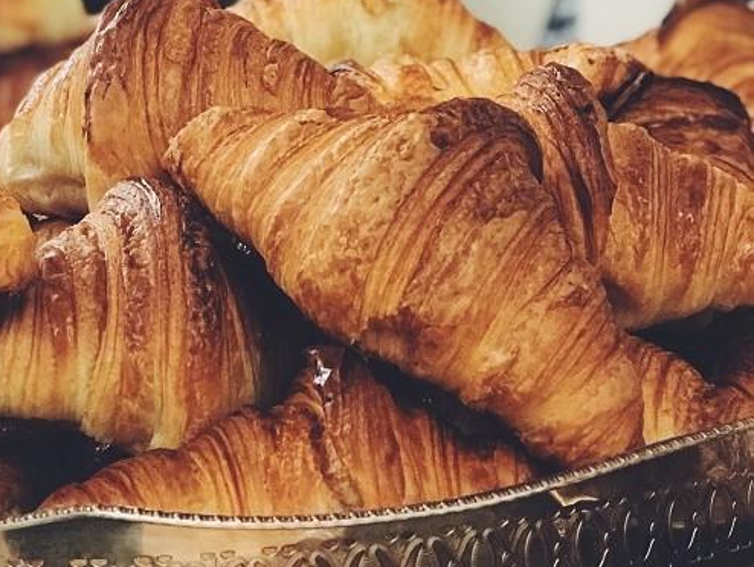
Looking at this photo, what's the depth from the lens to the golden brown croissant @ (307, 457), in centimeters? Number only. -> 50.4
